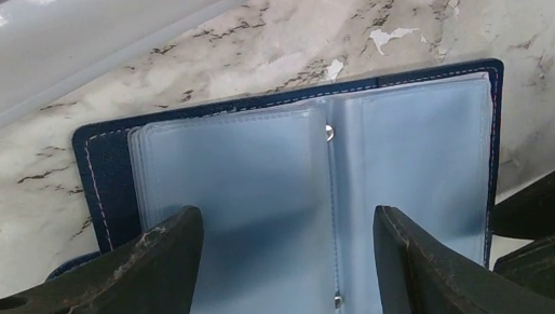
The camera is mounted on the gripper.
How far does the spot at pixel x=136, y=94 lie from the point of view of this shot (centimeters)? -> The depth is 14.5 centimeters.
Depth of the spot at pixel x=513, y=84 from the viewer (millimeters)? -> Around 195 millimeters.
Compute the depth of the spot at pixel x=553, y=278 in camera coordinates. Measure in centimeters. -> Maybe 14.7 centimeters.
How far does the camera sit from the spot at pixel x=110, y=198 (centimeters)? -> Roughly 14.6 centimeters.
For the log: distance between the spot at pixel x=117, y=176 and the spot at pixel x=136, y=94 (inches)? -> Estimated: 1.0 inches.
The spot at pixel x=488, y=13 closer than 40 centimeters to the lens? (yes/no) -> Yes
